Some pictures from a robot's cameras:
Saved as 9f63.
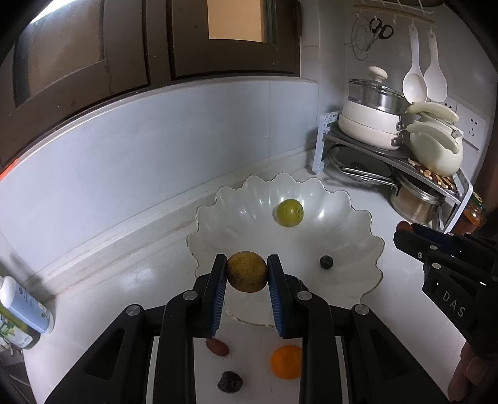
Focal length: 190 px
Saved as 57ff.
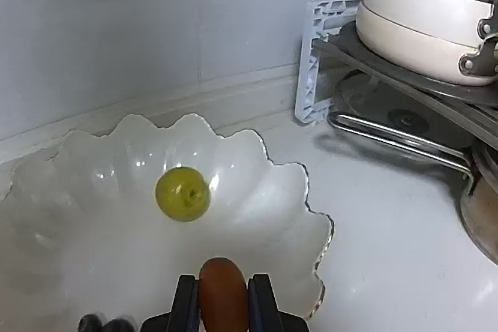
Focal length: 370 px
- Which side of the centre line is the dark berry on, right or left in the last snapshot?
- left
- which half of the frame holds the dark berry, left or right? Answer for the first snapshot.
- right
